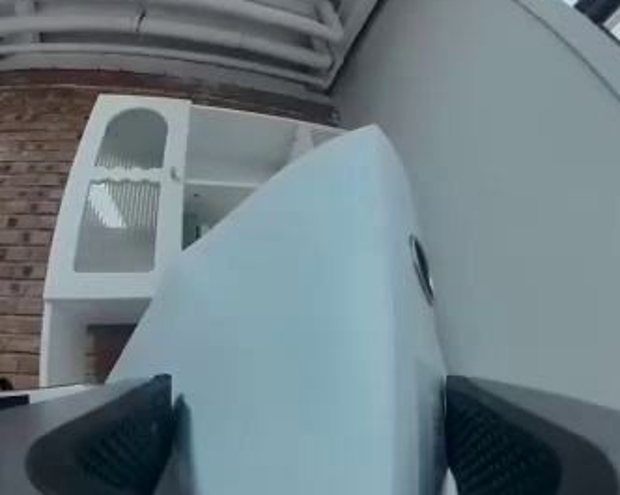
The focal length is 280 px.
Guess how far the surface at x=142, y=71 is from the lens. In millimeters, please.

1262 millimeters.

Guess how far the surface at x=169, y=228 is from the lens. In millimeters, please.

628 millimeters.

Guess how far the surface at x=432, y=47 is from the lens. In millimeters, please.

1002 millimeters.

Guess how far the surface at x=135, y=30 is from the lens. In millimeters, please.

1003 millimeters.

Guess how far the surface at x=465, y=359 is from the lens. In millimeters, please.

821 millimeters.

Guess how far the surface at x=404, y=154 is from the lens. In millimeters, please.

1171 millimeters.

